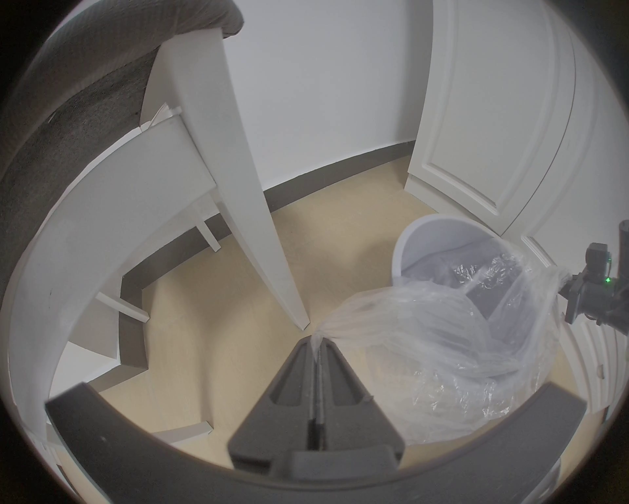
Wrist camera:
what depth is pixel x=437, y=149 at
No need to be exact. 42 centimeters
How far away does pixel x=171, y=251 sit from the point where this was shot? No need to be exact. 44 centimeters
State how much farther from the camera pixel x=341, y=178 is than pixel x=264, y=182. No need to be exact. 18 centimeters
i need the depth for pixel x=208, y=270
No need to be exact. 46 centimeters
